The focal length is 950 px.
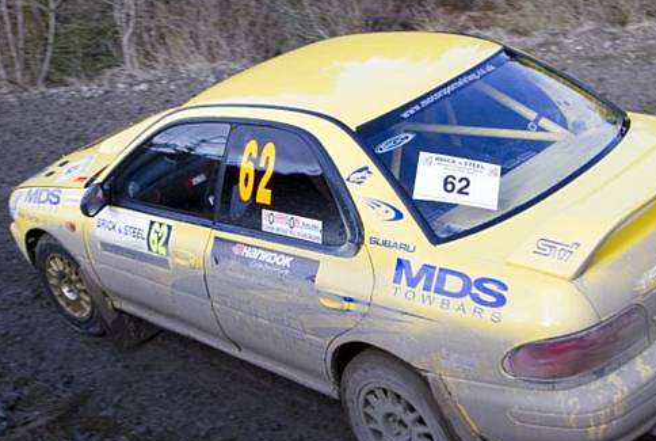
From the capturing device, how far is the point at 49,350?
5582 mm

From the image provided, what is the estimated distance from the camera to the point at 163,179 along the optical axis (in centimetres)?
478

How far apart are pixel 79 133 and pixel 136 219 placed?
4.46m

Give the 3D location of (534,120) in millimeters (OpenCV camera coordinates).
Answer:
(914, -443, 4201)

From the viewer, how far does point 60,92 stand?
10.4 metres

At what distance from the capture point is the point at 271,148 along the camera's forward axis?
13.9 feet

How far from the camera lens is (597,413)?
3.33 meters

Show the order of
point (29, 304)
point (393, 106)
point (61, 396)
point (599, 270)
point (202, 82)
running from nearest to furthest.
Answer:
point (599, 270) → point (393, 106) → point (61, 396) → point (29, 304) → point (202, 82)

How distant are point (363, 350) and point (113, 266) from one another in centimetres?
173

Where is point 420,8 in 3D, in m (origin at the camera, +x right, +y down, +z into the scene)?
(1.03, -2.35, 10.58)

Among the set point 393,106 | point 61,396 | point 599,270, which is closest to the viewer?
point 599,270

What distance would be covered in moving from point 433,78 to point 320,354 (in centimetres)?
132

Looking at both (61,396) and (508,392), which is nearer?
(508,392)

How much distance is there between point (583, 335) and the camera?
3308 mm

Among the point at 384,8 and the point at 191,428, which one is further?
the point at 384,8

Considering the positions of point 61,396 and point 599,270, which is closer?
point 599,270

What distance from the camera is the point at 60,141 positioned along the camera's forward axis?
29.1ft

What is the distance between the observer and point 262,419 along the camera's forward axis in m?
4.71

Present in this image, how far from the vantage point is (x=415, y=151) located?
3936mm

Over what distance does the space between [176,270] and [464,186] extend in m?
1.55

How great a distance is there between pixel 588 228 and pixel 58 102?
7.68 meters

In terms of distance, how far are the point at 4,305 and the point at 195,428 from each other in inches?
79.2

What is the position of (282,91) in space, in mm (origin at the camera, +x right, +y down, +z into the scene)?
(-210, -597, 4422)
